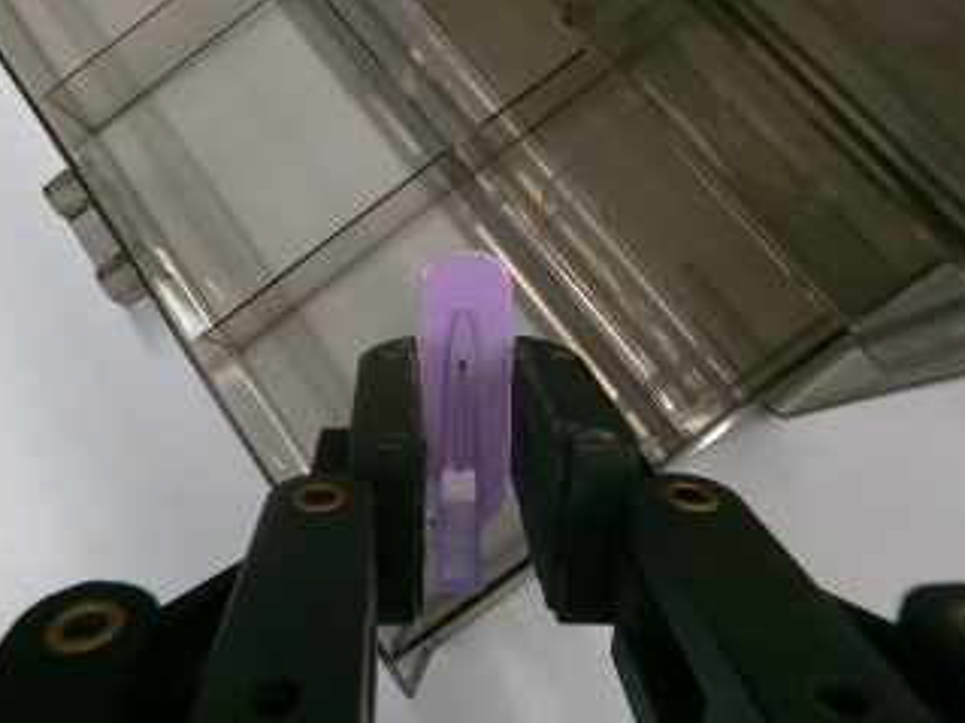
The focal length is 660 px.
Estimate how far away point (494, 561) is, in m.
0.137
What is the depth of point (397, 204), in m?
0.146
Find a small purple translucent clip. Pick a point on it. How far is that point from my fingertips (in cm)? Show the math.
Where the fingertips would meet: pixel (465, 397), depth ≈ 11.2 cm
Small purple translucent clip: pixel (464, 291), depth ≈ 9.2 cm
Forward = object depth - fingertip depth = 9.2 - 11.2 = -2.0 cm
Right of the fingertips ≈ -0.2 cm
Down from the fingertips ≈ -1.6 cm
Straight-line distance = √(forward² + right² + down²) = √((-2.0)² + (-0.2)² + (-1.6)²) = 2.6 cm
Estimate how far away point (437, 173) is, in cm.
14.7
